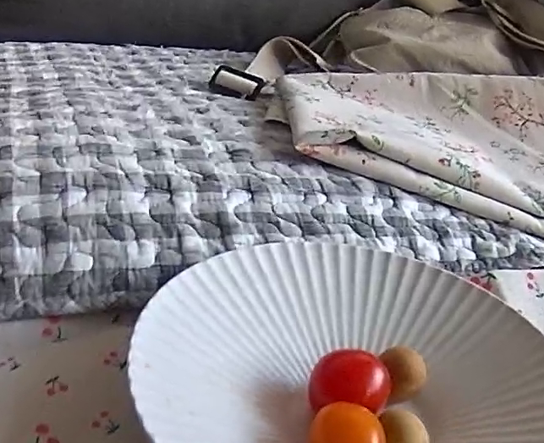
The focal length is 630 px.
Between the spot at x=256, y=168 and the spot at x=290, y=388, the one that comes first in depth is the spot at x=290, y=388.
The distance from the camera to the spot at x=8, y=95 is 511 millimeters.
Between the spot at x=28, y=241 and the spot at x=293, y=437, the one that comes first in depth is the spot at x=293, y=437.
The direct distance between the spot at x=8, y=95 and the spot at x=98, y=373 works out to 323 millimeters.
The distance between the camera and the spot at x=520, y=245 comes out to 428 millimeters.
